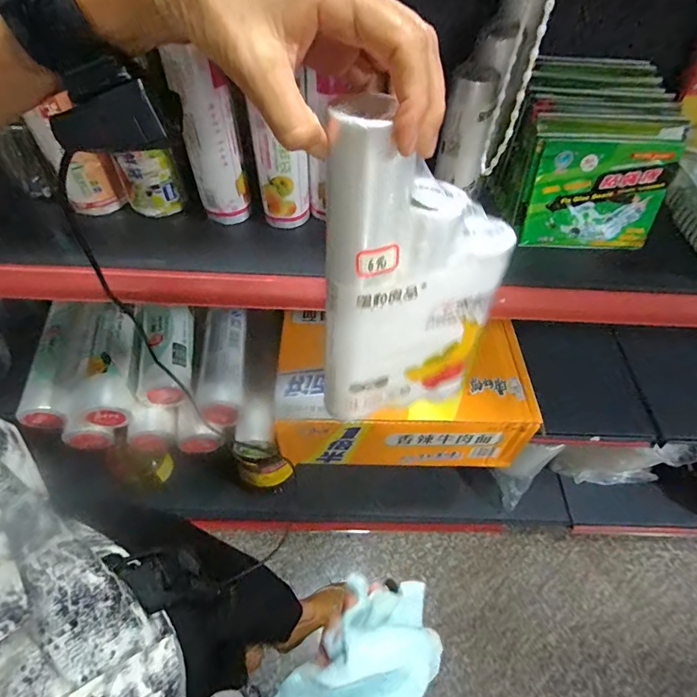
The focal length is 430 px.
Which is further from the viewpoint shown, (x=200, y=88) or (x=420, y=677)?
(x=200, y=88)

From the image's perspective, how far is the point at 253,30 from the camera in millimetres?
194

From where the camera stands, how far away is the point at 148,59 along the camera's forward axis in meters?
0.388

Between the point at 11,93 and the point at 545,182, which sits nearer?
the point at 11,93

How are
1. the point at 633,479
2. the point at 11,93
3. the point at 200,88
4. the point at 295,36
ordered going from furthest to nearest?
the point at 633,479 → the point at 200,88 → the point at 11,93 → the point at 295,36

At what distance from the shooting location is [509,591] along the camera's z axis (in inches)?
44.08

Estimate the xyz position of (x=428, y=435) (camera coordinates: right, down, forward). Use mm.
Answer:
(128, 139, 691)

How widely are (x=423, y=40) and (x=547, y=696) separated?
1303 mm

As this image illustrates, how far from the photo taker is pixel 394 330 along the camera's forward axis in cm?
31.7

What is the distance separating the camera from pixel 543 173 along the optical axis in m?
0.498

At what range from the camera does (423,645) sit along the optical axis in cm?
32.7

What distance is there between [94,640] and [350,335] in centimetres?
23.8

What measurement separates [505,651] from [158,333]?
3.555 ft

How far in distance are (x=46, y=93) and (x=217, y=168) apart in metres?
0.255

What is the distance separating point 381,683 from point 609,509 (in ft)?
3.400

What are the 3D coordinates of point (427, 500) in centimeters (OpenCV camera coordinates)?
(20.5, 39.7, 112.4)

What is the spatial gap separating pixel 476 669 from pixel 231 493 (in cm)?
73.6

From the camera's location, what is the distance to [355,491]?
1150 mm

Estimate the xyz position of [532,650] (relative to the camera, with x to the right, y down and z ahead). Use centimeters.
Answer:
(44.4, 73.1, 104.1)

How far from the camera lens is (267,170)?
19.19 inches

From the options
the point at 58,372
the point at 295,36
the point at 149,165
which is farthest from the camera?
the point at 58,372

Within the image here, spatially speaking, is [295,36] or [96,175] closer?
[295,36]

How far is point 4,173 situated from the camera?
530 millimetres
